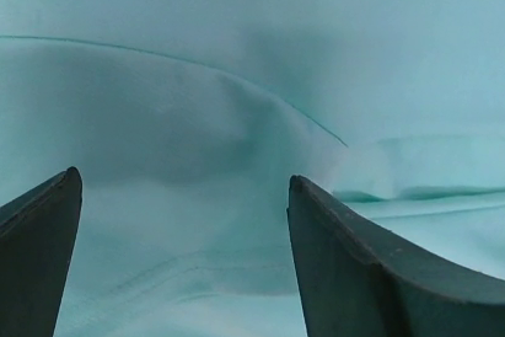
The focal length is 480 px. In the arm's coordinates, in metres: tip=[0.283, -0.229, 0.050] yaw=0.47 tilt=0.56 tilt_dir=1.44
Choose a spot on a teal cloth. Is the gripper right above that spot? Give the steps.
Teal cloth: at (194, 16)
Where the gripper would land: (151, 131)
Gap right in the image ≈ 0.015 m
Gap up in the image ≈ 0.044 m
Image right, in the arm's axes = (cos(yaw), sin(yaw)) = (cos(0.47), sin(0.47)) = (0.892, 0.453)
Image up, in the arm's axes = (-sin(yaw), cos(yaw)) = (-0.453, 0.892)
Move = gap right * image right + gap up * image up = 0.015 * (0.892, 0.453) + 0.044 * (-0.453, 0.892) = (-0.007, 0.046) m
New position = tip + move = (0.283, -0.229) + (-0.007, 0.046) = (0.276, -0.183) m
Distance to move = sqrt((-0.007)^2 + 0.046^2) = 0.047 m
Lined up (within 0.02 m)? 0.047 >= 0.02, so no
